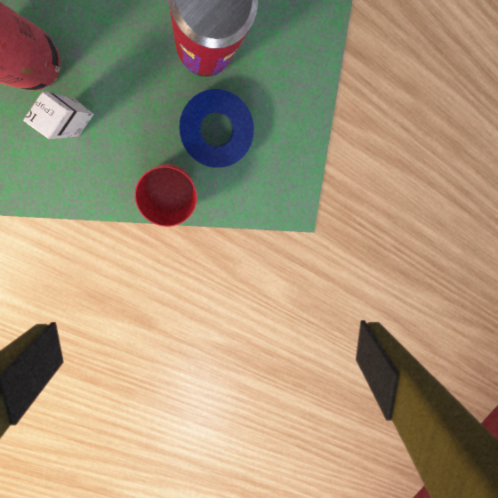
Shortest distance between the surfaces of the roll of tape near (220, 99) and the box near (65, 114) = 7.9 cm
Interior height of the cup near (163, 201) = 4.7 cm
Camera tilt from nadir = 21°
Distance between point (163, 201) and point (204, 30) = 18.8 cm
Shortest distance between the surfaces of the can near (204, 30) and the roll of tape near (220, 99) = 1.2 cm
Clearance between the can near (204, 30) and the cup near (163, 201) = 8.5 cm
